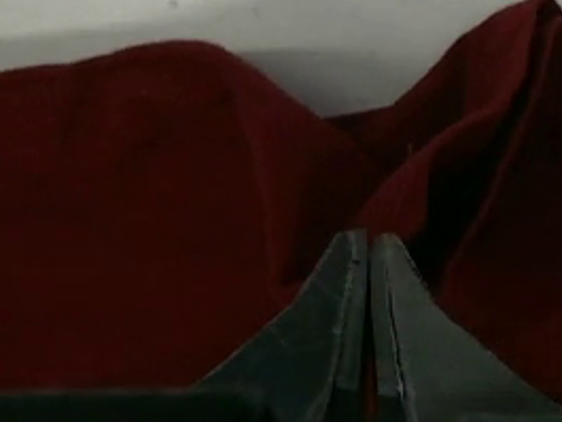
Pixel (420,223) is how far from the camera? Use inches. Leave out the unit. 9.2
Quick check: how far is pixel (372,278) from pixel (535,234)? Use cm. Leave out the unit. 13.2
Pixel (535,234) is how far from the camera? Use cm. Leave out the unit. 23.8
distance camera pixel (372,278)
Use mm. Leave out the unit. 121
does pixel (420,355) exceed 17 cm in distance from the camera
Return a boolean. false
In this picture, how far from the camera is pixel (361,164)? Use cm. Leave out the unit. 25.4
